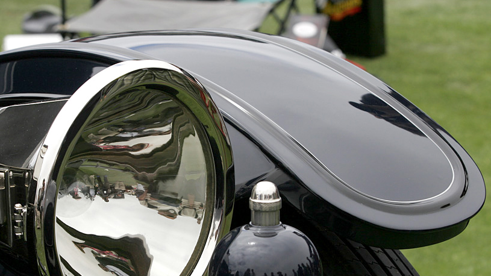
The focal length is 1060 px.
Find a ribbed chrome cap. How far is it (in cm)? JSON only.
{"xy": [265, 204], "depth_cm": 99.7}
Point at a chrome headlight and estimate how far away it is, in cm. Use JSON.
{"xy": [110, 196], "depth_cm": 115.9}
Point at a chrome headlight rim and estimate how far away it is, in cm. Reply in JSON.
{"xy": [51, 186], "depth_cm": 99.5}
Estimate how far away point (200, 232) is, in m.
1.172
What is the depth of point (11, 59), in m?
1.352
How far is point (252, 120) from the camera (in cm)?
125.4
